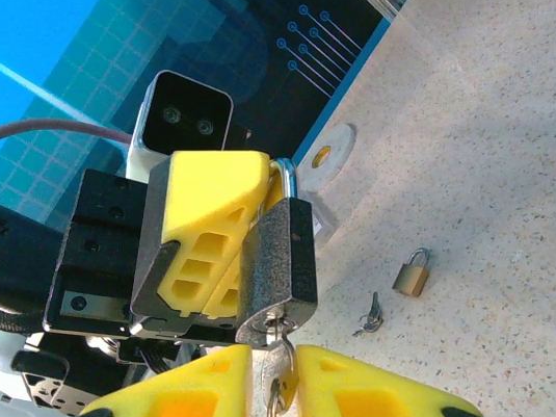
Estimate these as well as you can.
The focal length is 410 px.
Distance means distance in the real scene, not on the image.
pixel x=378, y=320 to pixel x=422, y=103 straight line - 27 centimetres
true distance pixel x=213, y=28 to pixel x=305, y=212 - 68 centimetres
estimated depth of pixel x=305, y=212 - 11 centimetres
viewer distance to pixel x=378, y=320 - 35 centimetres
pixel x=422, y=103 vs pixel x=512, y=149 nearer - pixel x=512, y=149
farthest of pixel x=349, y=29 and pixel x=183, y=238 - pixel x=349, y=29
